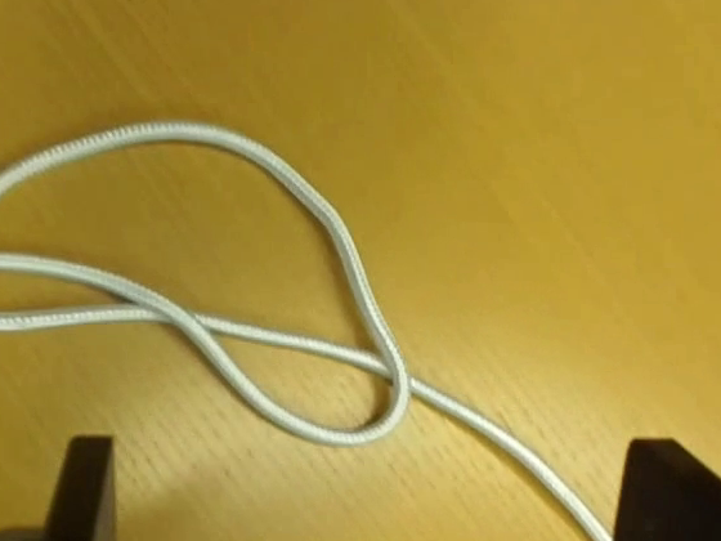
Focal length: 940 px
Operator: Which of point column 75, row 378 and point column 556, row 454 is the camera farther from?
Robot: point column 556, row 454
Operator: how much further back is point column 385, row 89 compared to point column 85, row 299
Report lengths in cm.
Robot: 5.5 cm
Operator: Say the depth of point column 243, row 84. Report lengths in cm.
Robot: 34.8 cm
Operator: Tell me how far into the scene point column 685, row 378 sits, measured from the camera. Report lengths in cm.
Robot: 38.8 cm
Operator: Report the depth value at point column 147, row 388. Report lengths in cm.
Robot: 31.5 cm
